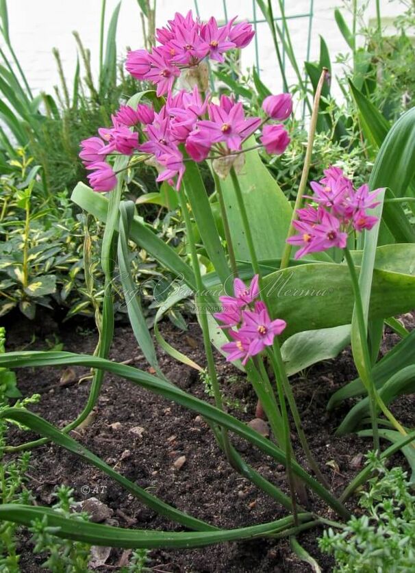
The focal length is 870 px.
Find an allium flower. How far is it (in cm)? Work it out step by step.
Position in the image: (333, 213)
Opposite edges: (295, 254), (366, 185)
Apparent span = √((366 − 295)² + (254 − 185)²) = 99 px
Actual span ≈ 3.5 cm
Depth = focal length × actual span ÷ apparent span = 870 × 3.5 ÷ 99 = 30.8 cm
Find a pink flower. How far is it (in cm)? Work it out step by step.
Position in the image: (227, 126)
Opposite edges: (198, 128), (259, 123)
Apparent span = √((259 − 198)² + (128 − 123)²) = 61 px
Actual span ≈ 2.1 cm
Depth = focal length × actual span ÷ apparent span = 870 × 2.1 ÷ 61 = 30.0 cm
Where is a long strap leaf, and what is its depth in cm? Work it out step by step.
Position in the image: (133, 289)
Opposite edges: (120, 204), (159, 375)
Apparent span = √((159 − 120)² + (375 − 204)²) = 175 px
Actual span ≈ 6.9 cm
Depth = focal length × actual span ÷ apparent span = 870 × 6.9 ÷ 175 = 34.3 cm
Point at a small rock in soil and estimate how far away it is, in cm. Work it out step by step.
Position in the image: (94, 509)
Opposite edges: (74, 503), (111, 515)
Apparent span = √((111 − 74)² + (515 − 503)²) = 39 px
Actual span ≈ 1.8 cm
Depth = focal length × actual span ÷ apparent span = 870 × 1.8 ÷ 39 = 40.2 cm
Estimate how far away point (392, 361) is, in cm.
41.4
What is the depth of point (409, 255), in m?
0.385
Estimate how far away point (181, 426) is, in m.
0.455
